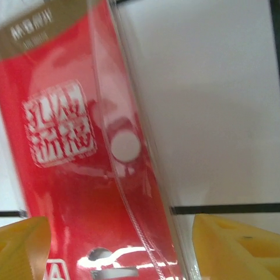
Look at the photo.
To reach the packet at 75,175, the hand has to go left.
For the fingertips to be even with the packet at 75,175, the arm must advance 0.026 m.
